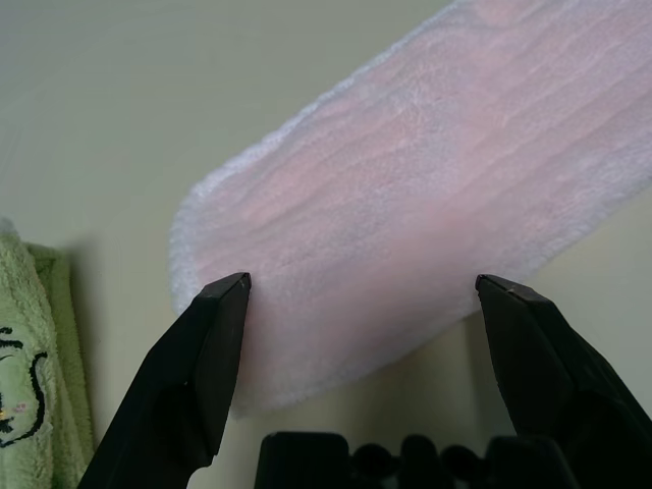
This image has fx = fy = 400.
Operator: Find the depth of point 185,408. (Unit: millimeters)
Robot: Estimated at 78 millimeters.
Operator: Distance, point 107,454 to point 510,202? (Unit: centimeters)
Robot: Approximately 13.8 centimeters.
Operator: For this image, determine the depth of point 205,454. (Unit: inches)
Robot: That's 3.4 inches.
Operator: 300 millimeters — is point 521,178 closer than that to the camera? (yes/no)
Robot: Yes.
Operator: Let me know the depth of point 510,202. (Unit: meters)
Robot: Estimated at 0.144 meters.
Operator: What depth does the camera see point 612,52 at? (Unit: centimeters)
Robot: 16.1 centimeters from the camera.
